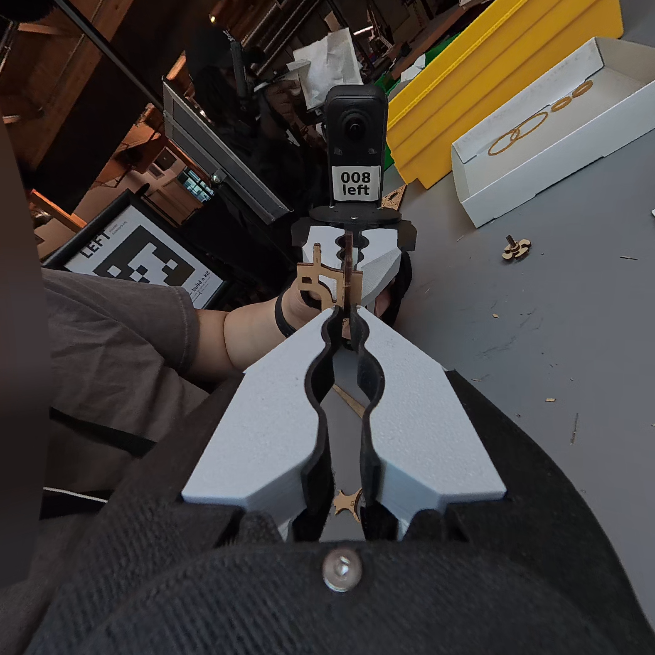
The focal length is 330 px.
(1) how far the point at column 576, row 426 from the point at column 135, row 497
Answer in centimeters. Digits only.
Solution: 18.6
(2) How far is the point at column 491, row 520 located from the point at column 123, row 318? Answer in centimeters. Digits only.
Solution: 44.3
(3) Checking: how far is the point at column 260, row 139 from the point at column 201, row 128? Answer in centimeters. Digits only.
Solution: 49.7
(4) Tell me by how much the point at column 201, row 128 is farther from the camera than the point at column 491, row 520. Answer in centimeters. Digits only.
Solution: 63.2
(5) From this vantage point, how far off is the point at column 576, row 426? Answer in centimeters. Digits only.
Solution: 15.7
(6) distance from camera to the point at column 135, row 497? Answer in centimeters. Digits only.
Solution: 6.6
